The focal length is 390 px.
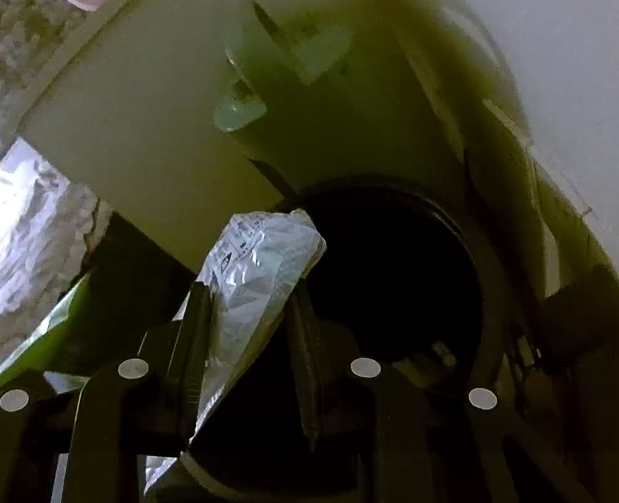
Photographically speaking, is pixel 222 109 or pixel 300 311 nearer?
pixel 300 311

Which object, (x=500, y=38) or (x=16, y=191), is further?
(x=16, y=191)

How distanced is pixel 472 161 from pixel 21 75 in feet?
6.556

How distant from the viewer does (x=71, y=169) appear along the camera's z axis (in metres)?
0.561

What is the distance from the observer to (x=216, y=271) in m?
0.121

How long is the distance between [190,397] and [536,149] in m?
0.316

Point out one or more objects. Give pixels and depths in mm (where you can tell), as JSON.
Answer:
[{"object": "crumpled silvery white wrapper", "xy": [261, 267], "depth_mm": 113}, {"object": "green sachet", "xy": [45, 337]}]

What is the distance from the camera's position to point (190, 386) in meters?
0.080

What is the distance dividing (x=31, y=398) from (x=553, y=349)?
253 millimetres

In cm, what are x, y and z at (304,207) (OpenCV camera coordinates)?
(-0.4, -4.0, 35.9)

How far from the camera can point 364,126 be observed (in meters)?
0.349

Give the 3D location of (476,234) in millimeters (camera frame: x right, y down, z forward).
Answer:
(109, -8, 239)

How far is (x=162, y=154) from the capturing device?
56.8cm

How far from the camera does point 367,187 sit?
0.322 metres

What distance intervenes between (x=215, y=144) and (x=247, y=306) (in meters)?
0.509

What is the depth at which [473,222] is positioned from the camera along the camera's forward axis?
246 mm

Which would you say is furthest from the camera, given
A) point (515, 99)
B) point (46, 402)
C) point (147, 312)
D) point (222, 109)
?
point (147, 312)

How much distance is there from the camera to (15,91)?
145.4 centimetres
